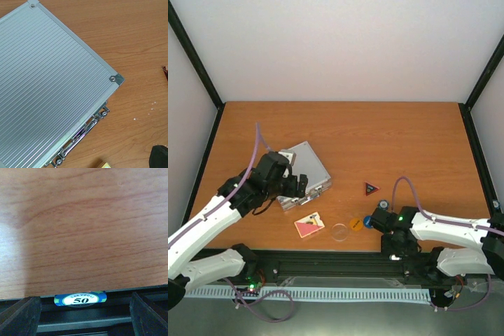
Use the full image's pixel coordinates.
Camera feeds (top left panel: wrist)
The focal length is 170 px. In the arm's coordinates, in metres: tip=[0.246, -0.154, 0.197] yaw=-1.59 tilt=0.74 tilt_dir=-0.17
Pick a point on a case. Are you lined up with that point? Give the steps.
Case: pixel (23, 90)
Where the gripper would land if lowered straight down: (60, 151)
Gap right in the picture ≈ -0.051 m
Gap up in the picture ≈ 0.077 m
Picture right, in the arm's axes = (cos(yaw), sin(yaw)) = (cos(-1.59), sin(-1.59)) = (-0.019, -1.000)
Picture up, in the arm's axes = (-sin(yaw), cos(yaw)) = (1.000, -0.019)
Move = gap right · picture right + gap up · picture up = -0.051 · (-0.019, -1.000) + 0.077 · (1.000, -0.019) = (0.078, 0.050) m
New position = tip + move = (0.246, -0.154) + (0.078, 0.050) = (0.324, -0.104) m
Length of the move = √(0.078² + 0.050²) = 0.093 m
Lined up (within 0.02 m)? 0.093 ≥ 0.02, so no
